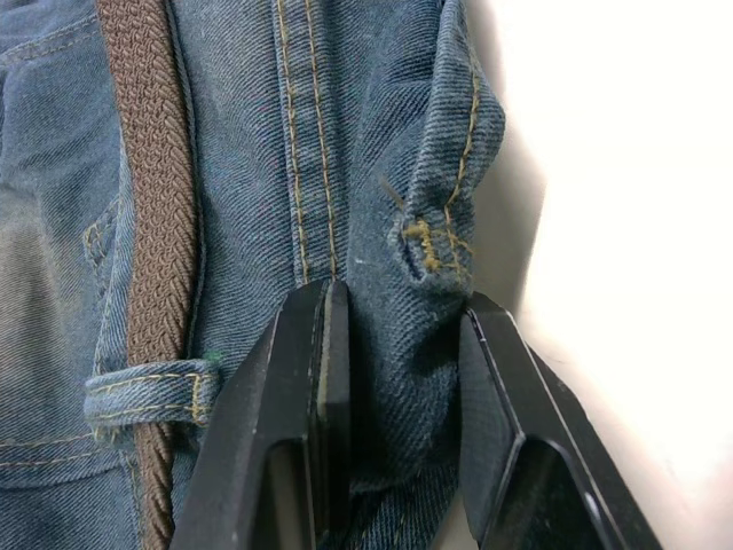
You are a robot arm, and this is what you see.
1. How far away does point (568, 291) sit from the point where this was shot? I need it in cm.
9.4 cm.
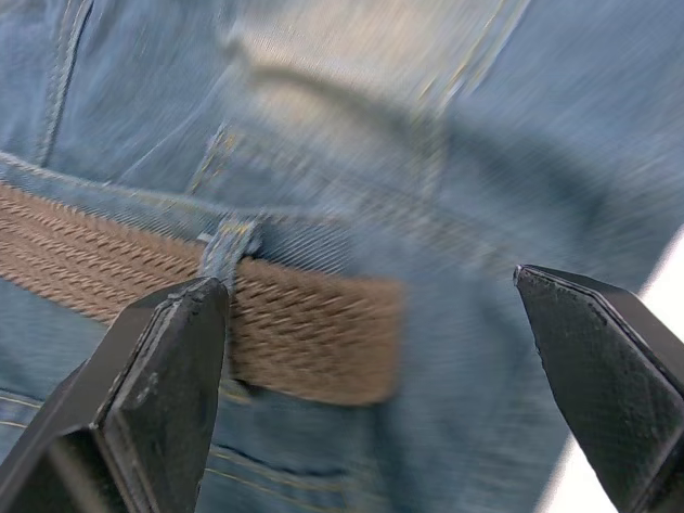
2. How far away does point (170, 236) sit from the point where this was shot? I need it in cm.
11.8 cm.
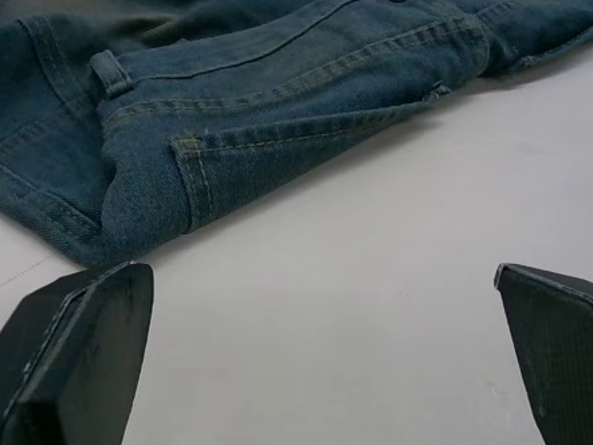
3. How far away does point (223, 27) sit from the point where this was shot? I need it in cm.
32.4 cm.
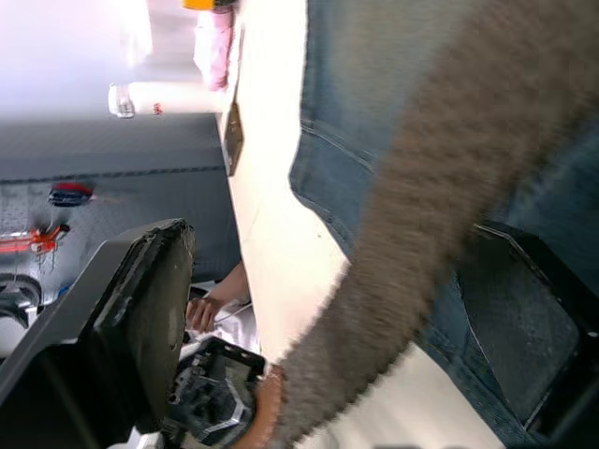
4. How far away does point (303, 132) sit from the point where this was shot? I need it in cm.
34.0 cm.
